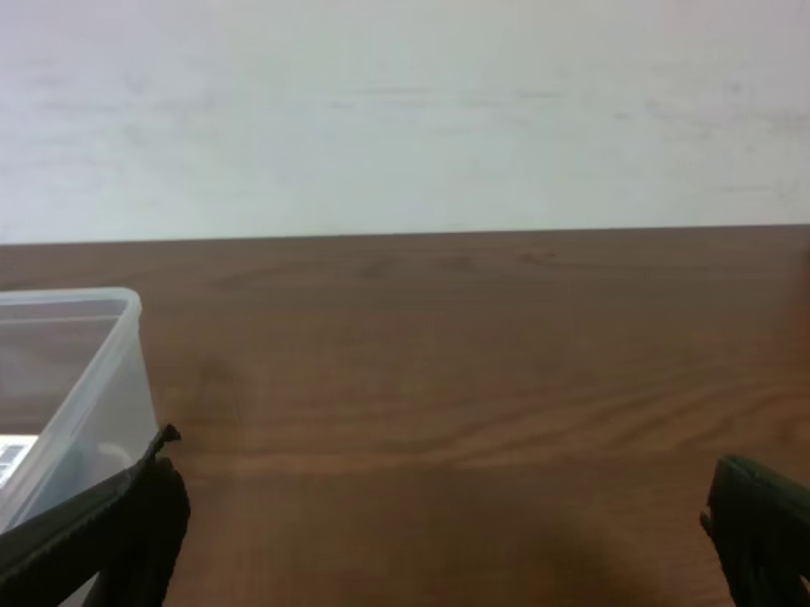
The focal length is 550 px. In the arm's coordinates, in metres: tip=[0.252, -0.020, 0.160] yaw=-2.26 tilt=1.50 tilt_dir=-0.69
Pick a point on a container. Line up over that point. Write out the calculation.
Container: at (26, 359)
Going straight down, the gripper lands: below the image
Offset right in the image ≈ -0.242 m
Offset up in the image ≈ 0.190 m
Image right, in the arm's axes = (cos(yaw), sin(yaw)) = (cos(-2.26), sin(-2.26)) = (-0.636, -0.772)
Image up, in the arm's axes = (-sin(yaw), cos(yaw)) = (0.772, -0.636)
Move = offset right * image right + offset up * image up = -0.242 * (-0.636, -0.772) + 0.190 * (0.772, -0.636) = (0.301, 0.066) m
New position = tip + move = (0.252, -0.020) + (0.301, 0.066) = (0.553, 0.046) m
Distance to move = sqrt(0.301^2 + 0.066^2) = 0.308 m
Already lined up (within 0.02 m)? 0.308 >= 0.02, so no
